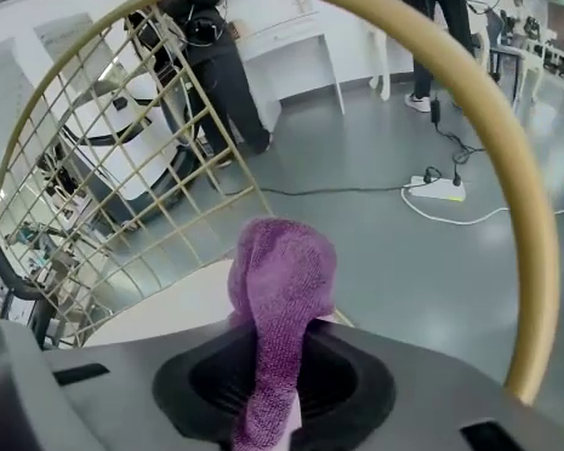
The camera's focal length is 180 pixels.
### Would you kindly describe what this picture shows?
The picture shows a purple cloth held by a dark gripper in front of a curved gold-coloured frame with a wire grid, with people standing and cables lying on a grey floor in the background.

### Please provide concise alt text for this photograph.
A gripper holds a purple cloth near a gold-coloured metal frame with a grid, above a grey floor.

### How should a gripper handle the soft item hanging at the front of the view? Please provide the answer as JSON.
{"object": "purple cloth", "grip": "pinch a fold of the fabric between the jaws", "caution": "keep the loose end from catching on the nearby metal frame"}

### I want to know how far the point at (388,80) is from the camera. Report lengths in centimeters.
approx. 109.8 centimeters

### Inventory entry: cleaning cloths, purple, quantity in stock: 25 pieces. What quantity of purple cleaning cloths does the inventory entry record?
25 pieces

